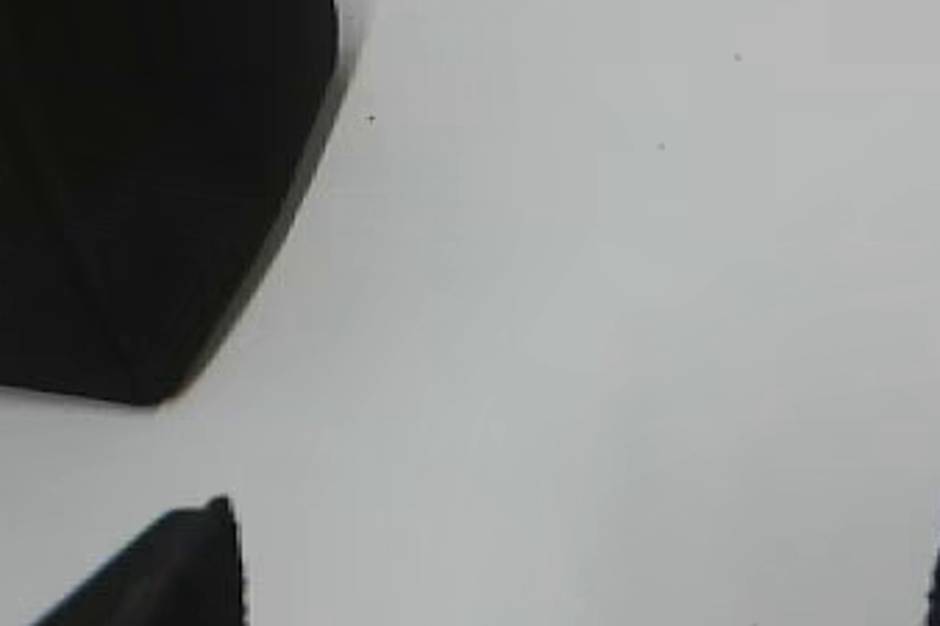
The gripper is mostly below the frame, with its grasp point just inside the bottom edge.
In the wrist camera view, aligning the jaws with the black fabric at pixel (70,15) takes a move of 0.118 metres to the left and 0.006 metres up.
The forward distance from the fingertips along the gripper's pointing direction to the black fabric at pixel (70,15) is 0.229 metres.
